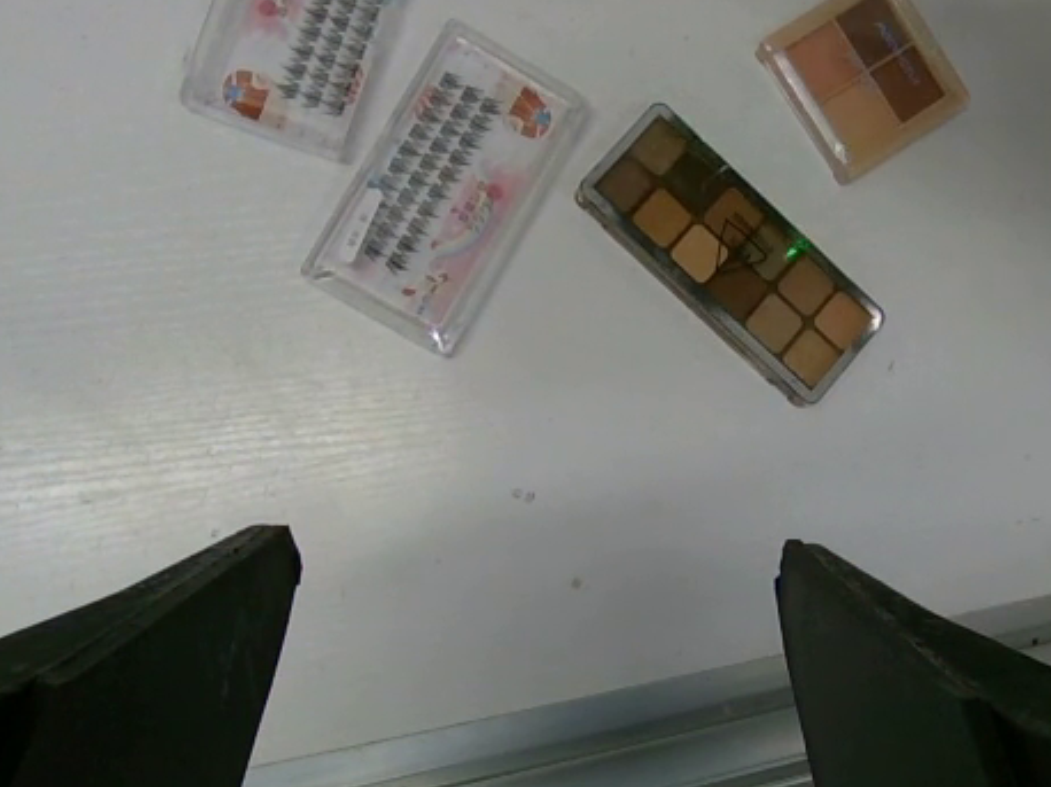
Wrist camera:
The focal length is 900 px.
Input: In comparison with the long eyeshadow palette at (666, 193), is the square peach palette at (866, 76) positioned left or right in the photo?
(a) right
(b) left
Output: a
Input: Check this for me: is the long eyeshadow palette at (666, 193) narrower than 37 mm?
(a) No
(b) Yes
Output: a
